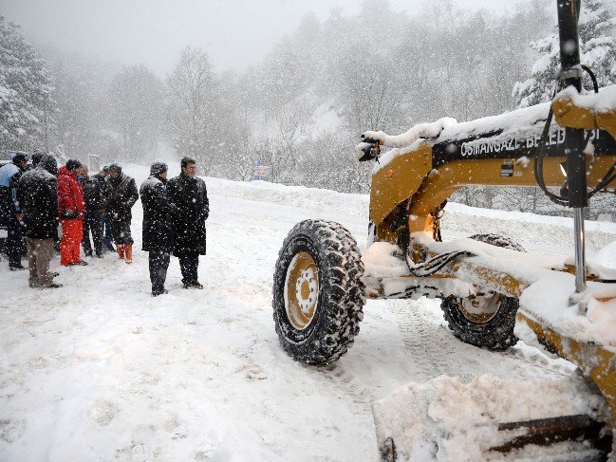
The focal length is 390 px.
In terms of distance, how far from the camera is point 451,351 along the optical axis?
3863mm

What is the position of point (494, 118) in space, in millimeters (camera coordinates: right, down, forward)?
(1207, -730, 2507)

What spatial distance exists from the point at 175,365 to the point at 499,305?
3.04 metres

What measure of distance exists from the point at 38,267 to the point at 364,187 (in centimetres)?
1820

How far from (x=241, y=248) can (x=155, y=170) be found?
9.97 ft

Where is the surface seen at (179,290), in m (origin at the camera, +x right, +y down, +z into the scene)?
(-1.85, 0.86, 5.58)

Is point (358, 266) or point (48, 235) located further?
point (48, 235)

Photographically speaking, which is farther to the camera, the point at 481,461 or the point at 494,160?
the point at 494,160

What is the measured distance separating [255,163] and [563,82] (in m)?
25.2

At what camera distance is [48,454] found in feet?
7.29

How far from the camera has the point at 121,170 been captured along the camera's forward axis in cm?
772

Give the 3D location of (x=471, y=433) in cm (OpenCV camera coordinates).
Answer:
(57, 71, 136)

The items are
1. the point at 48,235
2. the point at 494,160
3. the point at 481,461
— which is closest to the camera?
the point at 481,461

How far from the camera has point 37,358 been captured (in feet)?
11.0

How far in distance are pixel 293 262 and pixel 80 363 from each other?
2.00 m

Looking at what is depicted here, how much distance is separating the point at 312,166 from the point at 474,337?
23.5 metres

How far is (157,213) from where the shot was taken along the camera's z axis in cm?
550

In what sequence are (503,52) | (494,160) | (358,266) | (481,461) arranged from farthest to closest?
(503,52) → (358,266) → (494,160) → (481,461)

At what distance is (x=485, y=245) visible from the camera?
3064mm

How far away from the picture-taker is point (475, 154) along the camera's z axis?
2.66 m

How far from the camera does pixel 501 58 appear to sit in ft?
98.0

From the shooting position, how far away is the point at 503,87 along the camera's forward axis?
89.2ft

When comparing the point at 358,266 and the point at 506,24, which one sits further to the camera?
the point at 506,24
